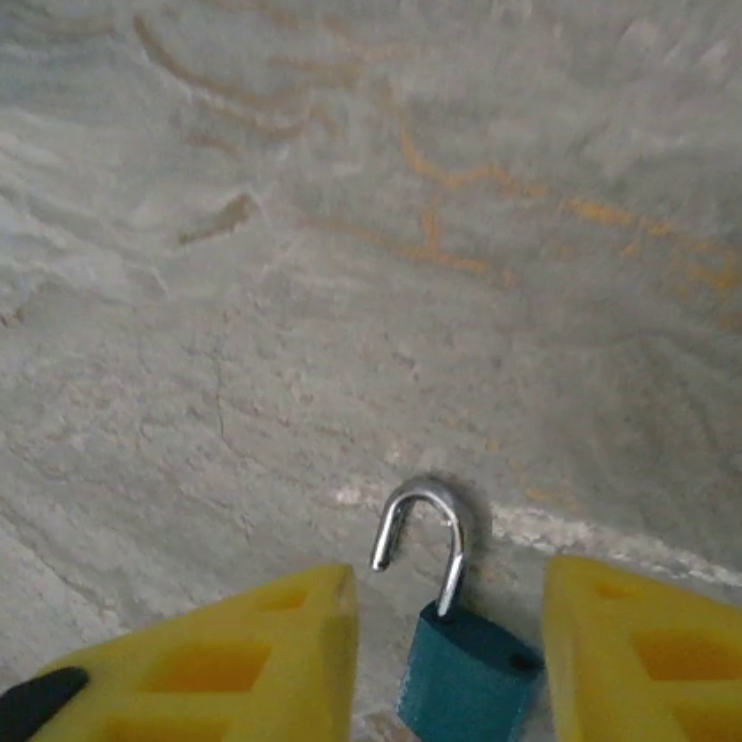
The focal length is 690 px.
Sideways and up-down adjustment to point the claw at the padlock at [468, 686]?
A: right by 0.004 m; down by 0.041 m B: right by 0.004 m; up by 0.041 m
A
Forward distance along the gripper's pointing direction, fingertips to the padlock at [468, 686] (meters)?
0.017 m
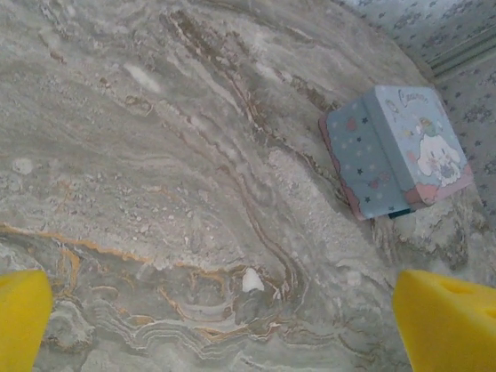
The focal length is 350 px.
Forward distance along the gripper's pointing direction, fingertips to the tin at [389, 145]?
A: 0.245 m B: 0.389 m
A
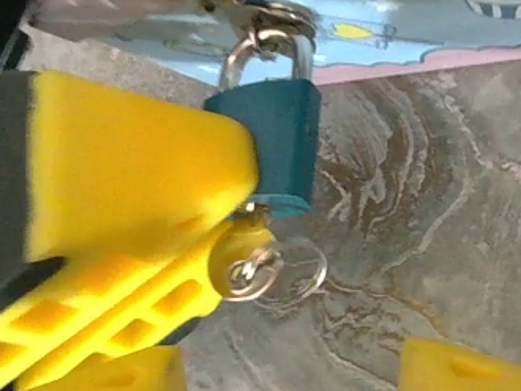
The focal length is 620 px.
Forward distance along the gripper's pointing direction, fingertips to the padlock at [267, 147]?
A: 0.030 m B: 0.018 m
A
